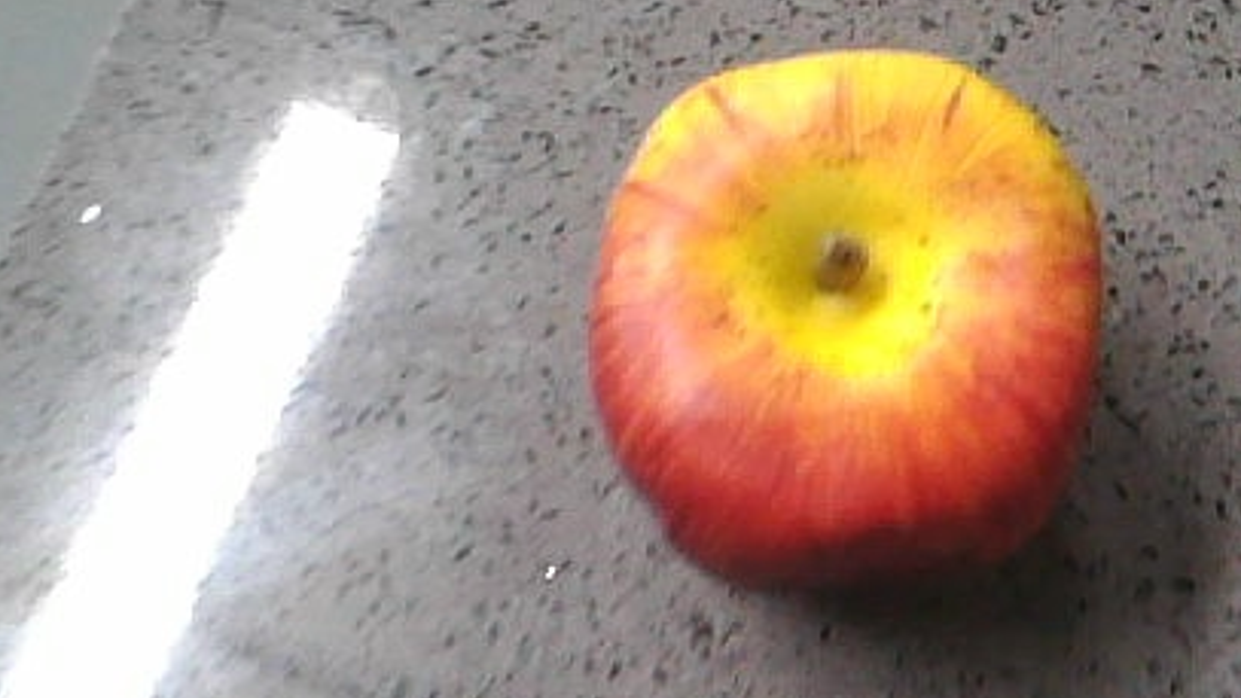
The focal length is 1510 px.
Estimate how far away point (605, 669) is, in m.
0.225
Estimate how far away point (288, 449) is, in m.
0.233
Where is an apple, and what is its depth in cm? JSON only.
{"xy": [846, 294], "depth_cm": 17.4}
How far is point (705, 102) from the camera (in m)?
0.179
